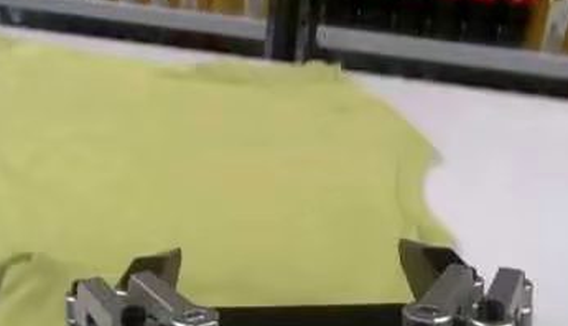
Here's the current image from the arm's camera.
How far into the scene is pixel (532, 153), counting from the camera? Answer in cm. about 54.4 cm
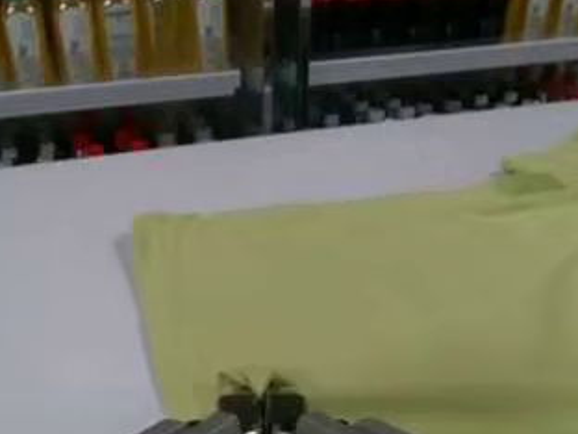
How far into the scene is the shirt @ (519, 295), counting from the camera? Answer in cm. about 34.3 cm
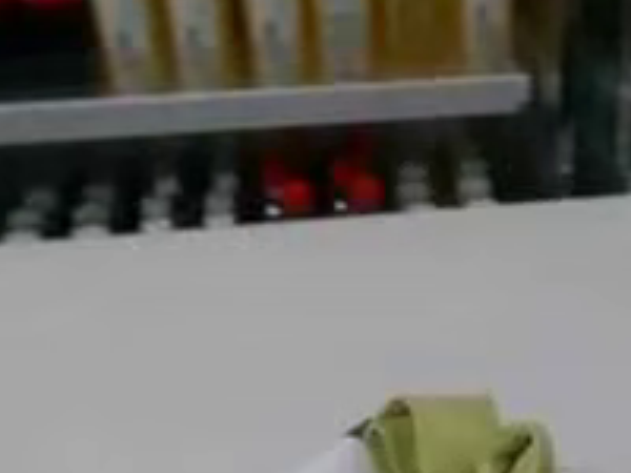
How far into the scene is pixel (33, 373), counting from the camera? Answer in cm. about 47.8 cm
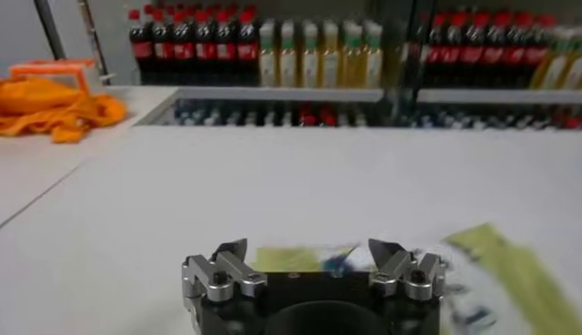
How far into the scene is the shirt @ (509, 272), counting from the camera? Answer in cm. about 28.6 cm
